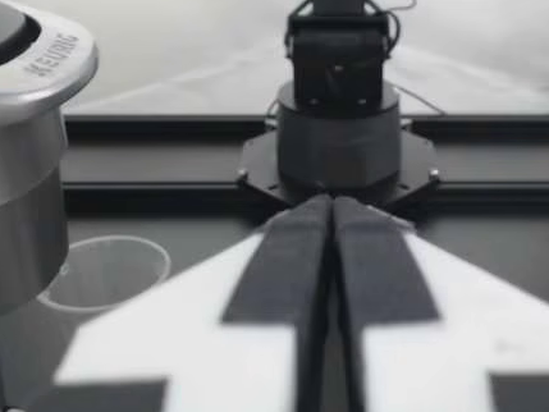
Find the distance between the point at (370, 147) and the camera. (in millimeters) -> 691 mm or so.
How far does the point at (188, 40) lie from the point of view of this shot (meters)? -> Approximately 1.018 m.
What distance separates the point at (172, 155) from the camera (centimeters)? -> About 88.7 cm.
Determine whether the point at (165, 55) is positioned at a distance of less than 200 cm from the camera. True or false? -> true
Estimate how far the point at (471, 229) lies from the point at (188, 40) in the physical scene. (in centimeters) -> Just about 45.8 cm.
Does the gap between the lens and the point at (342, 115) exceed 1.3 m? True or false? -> false
